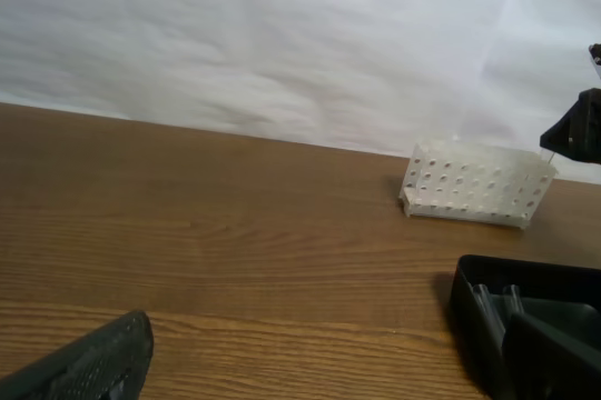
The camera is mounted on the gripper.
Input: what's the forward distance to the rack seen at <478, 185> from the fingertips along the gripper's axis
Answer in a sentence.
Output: The axial distance from the jaws to the rack seen at <478, 185> is 360 millimetres.
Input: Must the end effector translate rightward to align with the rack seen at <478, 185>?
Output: Yep
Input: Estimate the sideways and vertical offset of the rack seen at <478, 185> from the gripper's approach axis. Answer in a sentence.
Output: The alignment correction needed for the rack seen at <478, 185> in the gripper frame is 187 millimetres right and 113 millimetres down.
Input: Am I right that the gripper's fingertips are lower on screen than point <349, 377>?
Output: Nope.
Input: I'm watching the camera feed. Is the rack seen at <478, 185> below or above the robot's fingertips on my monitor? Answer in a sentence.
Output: In the image, the rack seen at <478, 185> is above the robot's fingertips.
